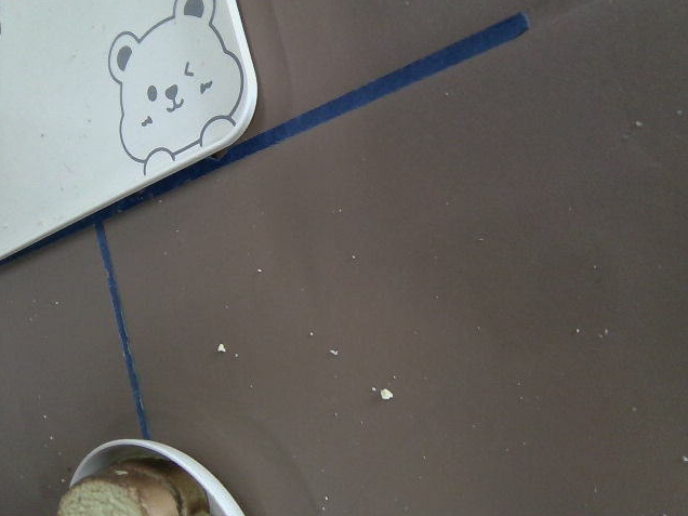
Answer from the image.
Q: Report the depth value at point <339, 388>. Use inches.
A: 11.6 in
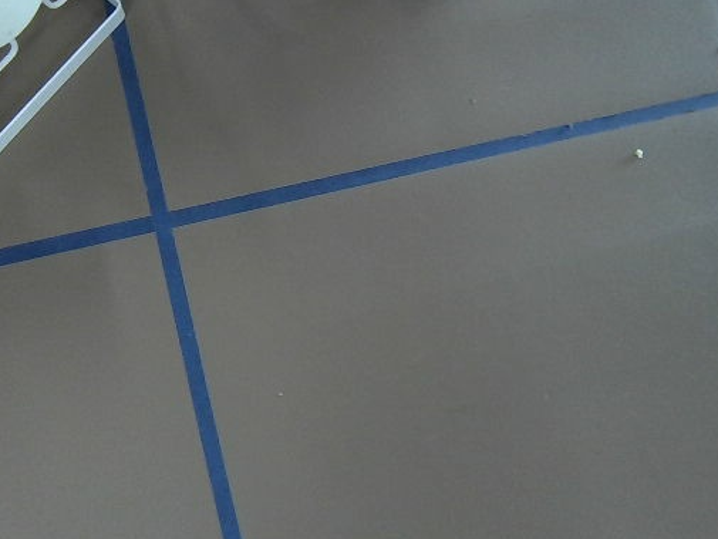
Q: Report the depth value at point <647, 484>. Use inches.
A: 16.9 in
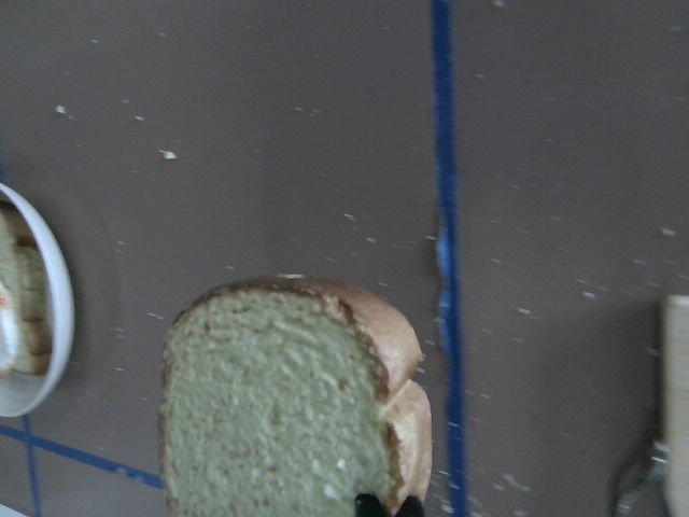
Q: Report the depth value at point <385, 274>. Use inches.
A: 10.7 in
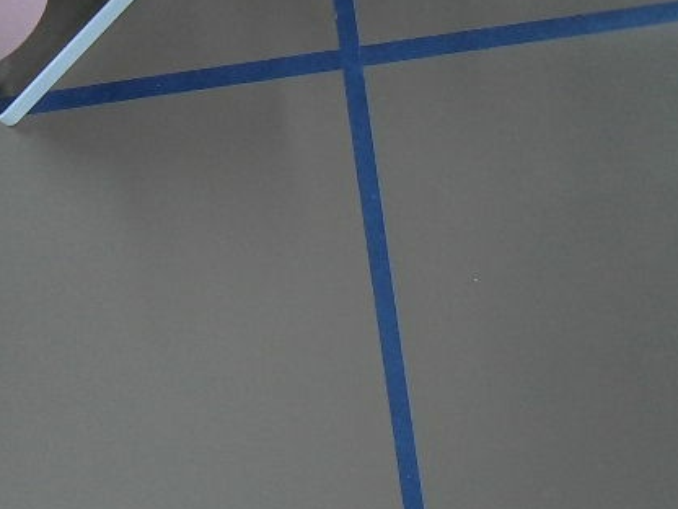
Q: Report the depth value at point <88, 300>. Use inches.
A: 14.8 in
